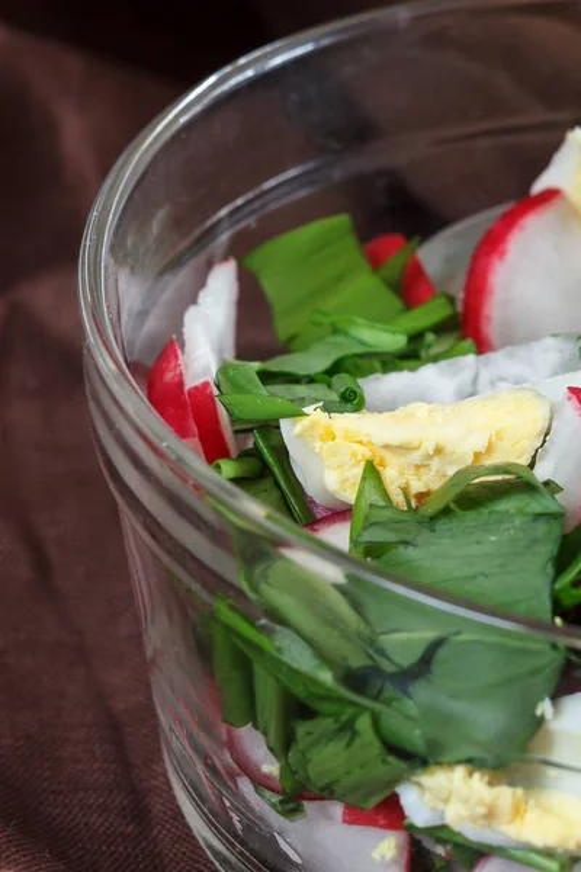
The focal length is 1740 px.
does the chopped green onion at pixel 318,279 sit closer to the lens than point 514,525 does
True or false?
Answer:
False.
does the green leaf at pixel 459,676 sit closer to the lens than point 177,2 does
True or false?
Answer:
True.
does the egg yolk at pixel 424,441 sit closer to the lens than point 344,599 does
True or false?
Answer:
False.
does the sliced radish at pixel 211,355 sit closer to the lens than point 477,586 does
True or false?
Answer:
False.
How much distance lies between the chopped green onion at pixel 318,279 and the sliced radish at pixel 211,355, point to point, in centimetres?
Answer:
3.5 cm.
